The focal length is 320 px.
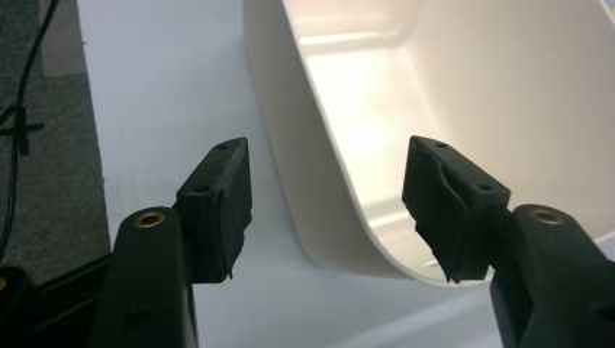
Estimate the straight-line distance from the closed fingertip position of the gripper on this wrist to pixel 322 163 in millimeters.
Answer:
29

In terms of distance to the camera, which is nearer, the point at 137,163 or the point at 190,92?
the point at 137,163

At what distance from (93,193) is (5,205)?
0.622 feet

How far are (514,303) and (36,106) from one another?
1.124 m

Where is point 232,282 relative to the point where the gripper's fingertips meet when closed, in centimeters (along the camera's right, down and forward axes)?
(-6.0, 8.4, 12.4)

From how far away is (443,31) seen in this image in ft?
0.941

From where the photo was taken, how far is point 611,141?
18.7 centimetres

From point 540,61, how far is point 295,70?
7.30 inches

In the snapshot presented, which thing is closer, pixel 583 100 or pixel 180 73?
pixel 583 100

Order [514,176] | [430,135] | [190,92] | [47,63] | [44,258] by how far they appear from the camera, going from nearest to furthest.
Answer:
[514,176] < [190,92] < [430,135] < [44,258] < [47,63]

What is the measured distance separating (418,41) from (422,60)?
0.066ft

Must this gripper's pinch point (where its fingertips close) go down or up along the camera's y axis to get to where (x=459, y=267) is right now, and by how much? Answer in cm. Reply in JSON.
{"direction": "down", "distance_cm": 3.0}

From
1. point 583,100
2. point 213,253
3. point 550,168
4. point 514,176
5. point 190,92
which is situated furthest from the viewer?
point 190,92

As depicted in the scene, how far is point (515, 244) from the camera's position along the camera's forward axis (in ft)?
0.225

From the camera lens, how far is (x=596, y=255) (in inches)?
2.39

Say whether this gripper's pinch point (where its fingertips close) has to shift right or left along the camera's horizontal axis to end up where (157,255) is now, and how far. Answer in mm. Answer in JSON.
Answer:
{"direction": "left", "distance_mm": 35}

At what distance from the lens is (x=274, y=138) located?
245 mm

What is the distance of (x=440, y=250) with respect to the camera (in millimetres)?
90

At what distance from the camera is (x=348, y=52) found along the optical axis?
0.312m

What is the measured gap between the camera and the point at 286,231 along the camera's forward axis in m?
0.251

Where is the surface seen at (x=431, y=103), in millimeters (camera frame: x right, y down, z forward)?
(122, -70, 309)

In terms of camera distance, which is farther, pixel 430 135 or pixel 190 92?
pixel 430 135

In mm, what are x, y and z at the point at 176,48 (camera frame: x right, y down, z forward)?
(-117, -112, 279)

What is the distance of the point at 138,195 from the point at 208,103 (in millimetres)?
93

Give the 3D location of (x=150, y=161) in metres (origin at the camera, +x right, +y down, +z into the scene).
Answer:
(-0.123, -0.010, 0.245)

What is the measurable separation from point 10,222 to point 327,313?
35.17 inches

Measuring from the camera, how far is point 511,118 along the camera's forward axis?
24.2cm
